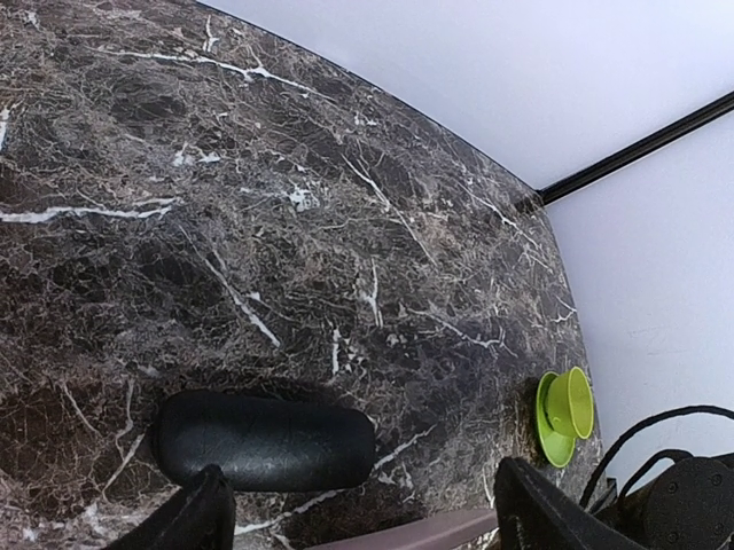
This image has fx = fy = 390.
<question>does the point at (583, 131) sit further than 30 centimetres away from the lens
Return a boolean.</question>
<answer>true</answer>
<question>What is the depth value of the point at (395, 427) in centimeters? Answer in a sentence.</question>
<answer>The depth of the point at (395, 427) is 33.5 centimetres.</answer>
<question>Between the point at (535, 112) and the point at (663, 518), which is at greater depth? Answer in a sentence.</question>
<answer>Comparing how far the point at (535, 112) and the point at (663, 518) are from the camera, the farther is the point at (535, 112).</answer>
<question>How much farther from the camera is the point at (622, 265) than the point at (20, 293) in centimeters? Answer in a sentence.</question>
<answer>Subtracting the depth of the point at (20, 293) from that of the point at (622, 265) gives 59.8 centimetres.</answer>
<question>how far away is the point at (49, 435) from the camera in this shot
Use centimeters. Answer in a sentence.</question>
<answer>The point at (49, 435) has a depth from the camera of 16.5 centimetres.</answer>
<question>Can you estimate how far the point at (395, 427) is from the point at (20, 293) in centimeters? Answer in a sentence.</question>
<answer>The segment joining the point at (20, 293) and the point at (395, 427) has a length of 31.2 centimetres.</answer>
